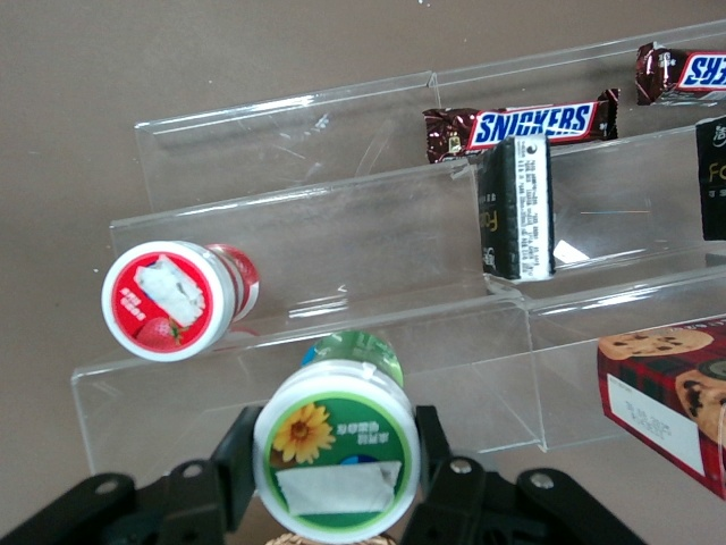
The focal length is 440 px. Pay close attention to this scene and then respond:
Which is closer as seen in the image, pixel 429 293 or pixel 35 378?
pixel 429 293

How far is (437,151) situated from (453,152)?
12mm

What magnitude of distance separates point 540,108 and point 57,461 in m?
0.48

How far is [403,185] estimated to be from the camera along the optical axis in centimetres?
29.0

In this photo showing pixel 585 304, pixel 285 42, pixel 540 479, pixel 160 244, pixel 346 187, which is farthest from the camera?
pixel 285 42

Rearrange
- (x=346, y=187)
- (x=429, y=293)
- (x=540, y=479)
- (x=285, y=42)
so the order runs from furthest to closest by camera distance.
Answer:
(x=285, y=42), (x=429, y=293), (x=346, y=187), (x=540, y=479)

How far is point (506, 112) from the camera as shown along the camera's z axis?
31.4 centimetres

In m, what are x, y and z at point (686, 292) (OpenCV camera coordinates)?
(0.162, 0.010, 0.220)

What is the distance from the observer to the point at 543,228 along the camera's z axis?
8.85 inches

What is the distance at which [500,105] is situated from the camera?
0.36 m

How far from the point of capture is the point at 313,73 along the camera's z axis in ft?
1.16

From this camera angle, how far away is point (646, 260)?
326mm

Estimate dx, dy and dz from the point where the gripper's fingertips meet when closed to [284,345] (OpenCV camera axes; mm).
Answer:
(-34, -16, 71)

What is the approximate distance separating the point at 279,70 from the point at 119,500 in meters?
0.34

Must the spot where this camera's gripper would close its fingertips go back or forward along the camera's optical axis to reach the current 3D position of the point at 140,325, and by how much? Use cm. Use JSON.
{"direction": "forward", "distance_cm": 3.8}

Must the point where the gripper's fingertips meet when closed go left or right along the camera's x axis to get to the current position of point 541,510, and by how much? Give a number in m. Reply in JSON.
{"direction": "right", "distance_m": 0.047}

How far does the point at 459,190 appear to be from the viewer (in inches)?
11.56

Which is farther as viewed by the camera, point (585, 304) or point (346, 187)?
point (346, 187)

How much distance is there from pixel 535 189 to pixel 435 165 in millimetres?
77

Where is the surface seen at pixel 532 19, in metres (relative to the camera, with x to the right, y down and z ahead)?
(0.135, -0.208, 0.356)

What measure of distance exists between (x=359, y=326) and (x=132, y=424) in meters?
0.13

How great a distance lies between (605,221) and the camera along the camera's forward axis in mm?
344

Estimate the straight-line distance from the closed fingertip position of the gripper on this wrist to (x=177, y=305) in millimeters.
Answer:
92

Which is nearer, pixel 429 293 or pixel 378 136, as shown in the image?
pixel 429 293

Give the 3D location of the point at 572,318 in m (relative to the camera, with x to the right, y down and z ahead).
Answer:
(0.105, 0.023, 0.223)

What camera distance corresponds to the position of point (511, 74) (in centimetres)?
35.9

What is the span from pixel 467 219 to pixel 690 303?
5.27 inches
